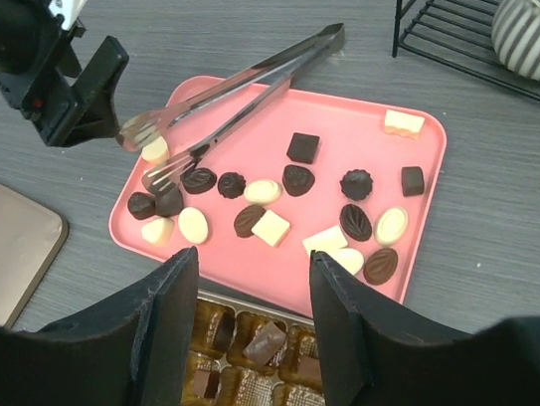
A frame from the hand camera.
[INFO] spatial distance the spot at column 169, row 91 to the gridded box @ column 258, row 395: 14.2 in.
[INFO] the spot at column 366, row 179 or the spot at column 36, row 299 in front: The spot at column 366, row 179.
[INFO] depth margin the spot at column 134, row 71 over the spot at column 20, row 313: 4.0 in.
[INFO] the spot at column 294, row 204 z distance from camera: 15.1 in.
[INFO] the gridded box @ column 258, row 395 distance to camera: 12.4 in.
